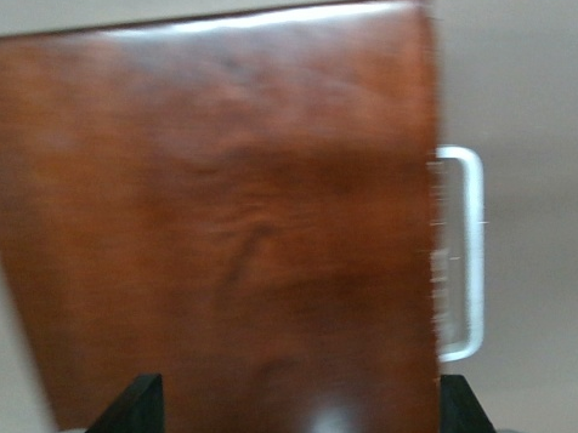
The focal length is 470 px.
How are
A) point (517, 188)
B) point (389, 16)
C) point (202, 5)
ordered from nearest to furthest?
point (389, 16)
point (202, 5)
point (517, 188)

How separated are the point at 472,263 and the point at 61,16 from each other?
18.44 inches

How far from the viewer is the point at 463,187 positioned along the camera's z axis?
0.47m

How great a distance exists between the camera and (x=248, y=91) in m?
0.25

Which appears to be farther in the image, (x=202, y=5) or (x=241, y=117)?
(x=202, y=5)

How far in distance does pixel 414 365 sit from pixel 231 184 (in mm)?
161

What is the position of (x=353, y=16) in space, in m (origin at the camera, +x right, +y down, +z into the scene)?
(0.033, -0.101, 0.234)

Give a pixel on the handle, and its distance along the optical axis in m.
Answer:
(475, 256), 0.488 m

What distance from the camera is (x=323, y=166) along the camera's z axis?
0.26m

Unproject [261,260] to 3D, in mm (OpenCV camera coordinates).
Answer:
(-15, 25, 277)

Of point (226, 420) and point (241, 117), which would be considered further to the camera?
point (226, 420)

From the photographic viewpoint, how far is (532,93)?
0.43 m

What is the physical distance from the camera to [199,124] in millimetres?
254

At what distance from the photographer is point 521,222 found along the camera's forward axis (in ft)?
1.56

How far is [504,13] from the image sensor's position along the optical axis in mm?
414

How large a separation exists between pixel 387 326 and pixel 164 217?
147mm

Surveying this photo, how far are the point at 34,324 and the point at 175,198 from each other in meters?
0.12

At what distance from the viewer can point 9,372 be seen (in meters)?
0.56
